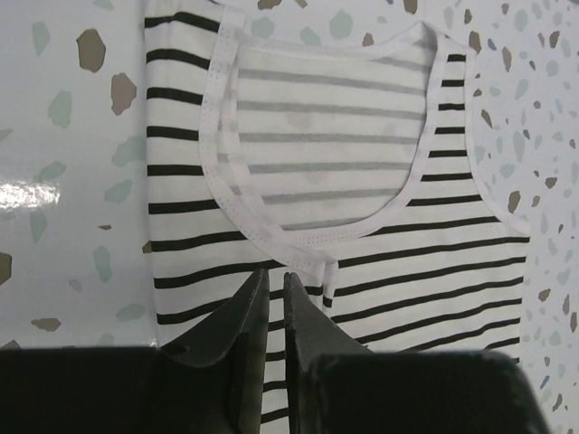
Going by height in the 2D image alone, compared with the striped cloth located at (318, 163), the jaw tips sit lower.
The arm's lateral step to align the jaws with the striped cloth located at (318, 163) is 1 inch to the right.
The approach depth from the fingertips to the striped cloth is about 4 inches.
